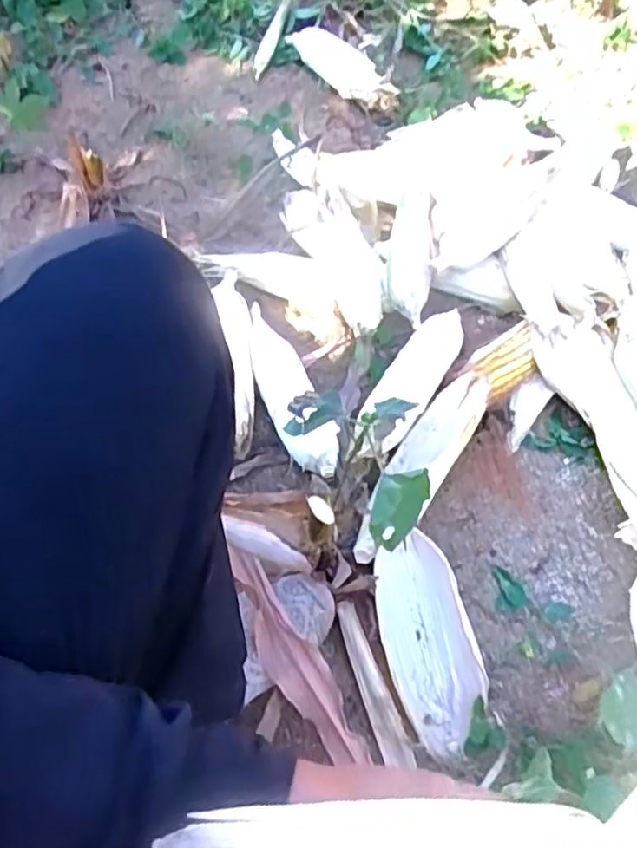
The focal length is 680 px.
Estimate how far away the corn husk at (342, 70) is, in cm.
107.4
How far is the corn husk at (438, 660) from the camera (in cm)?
63.3
